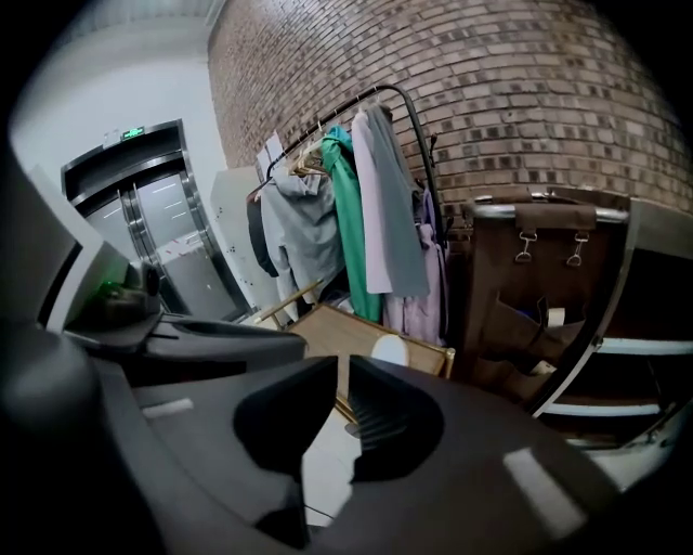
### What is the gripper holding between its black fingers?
Nothing

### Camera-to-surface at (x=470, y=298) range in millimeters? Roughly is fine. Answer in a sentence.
That's 349 mm.

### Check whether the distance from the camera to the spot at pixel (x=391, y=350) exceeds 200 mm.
yep

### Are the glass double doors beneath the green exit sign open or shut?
Shut

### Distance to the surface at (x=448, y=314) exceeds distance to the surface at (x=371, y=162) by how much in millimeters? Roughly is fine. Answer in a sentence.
The surface at (x=448, y=314) is farther by 184 mm.

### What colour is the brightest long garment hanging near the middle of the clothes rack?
Green

